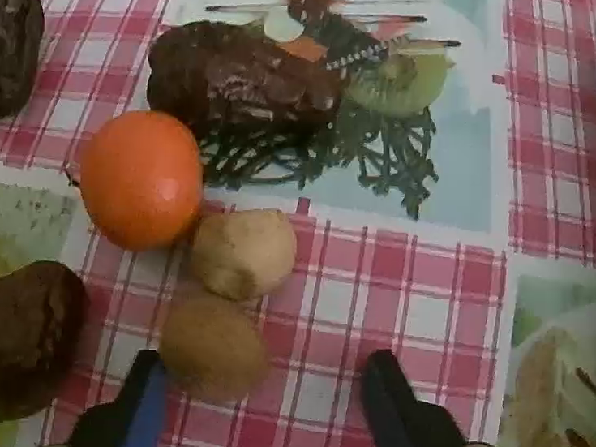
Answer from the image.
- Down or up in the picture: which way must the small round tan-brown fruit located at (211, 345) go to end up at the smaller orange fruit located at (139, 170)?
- up
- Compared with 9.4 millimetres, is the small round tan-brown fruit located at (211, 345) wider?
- yes
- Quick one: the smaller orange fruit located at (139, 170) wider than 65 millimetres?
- no
